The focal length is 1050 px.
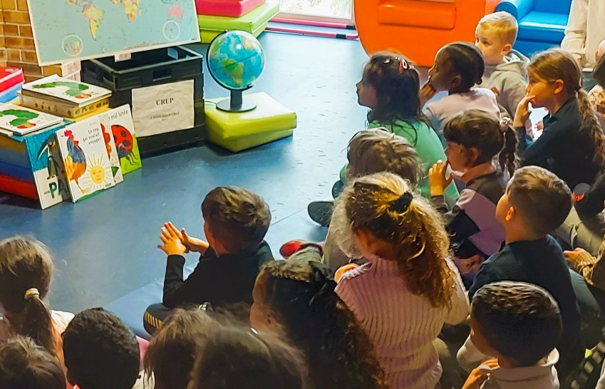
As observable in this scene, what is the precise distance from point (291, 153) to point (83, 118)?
3.45 ft

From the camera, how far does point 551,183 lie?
2.65m

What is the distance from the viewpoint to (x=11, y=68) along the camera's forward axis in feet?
18.1

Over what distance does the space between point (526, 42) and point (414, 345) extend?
4.03 m

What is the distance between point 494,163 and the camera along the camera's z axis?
329 cm

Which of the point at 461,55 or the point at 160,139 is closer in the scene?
the point at 461,55

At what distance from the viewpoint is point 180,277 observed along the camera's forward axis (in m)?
3.07

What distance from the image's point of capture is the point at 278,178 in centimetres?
483

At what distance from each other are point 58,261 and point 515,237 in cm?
200

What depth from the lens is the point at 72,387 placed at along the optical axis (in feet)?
7.37

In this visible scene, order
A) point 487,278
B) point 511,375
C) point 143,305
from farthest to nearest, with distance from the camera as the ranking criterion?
point 143,305 > point 487,278 > point 511,375

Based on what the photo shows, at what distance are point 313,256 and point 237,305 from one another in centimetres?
43

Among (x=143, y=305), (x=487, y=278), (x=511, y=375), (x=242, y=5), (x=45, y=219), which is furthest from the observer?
(x=242, y=5)

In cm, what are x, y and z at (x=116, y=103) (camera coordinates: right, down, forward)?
(-87, -43, 491)

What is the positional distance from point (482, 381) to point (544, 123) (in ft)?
6.19

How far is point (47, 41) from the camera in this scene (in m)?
4.85

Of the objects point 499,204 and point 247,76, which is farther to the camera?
point 247,76

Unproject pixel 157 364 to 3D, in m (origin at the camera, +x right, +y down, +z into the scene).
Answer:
(-0.28, 0.33, 2.02)

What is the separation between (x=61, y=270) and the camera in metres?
3.99

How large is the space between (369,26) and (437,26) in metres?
0.44

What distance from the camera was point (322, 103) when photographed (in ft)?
19.1

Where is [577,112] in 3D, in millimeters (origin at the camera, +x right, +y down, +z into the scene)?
(970, -290, 3734)
